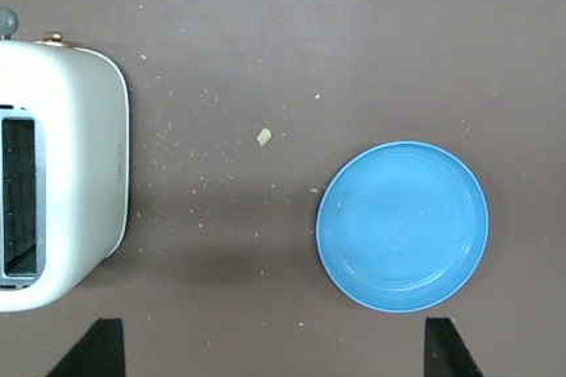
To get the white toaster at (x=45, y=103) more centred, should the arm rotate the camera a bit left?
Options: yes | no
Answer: yes
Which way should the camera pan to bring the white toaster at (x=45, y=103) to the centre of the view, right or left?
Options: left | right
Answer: left
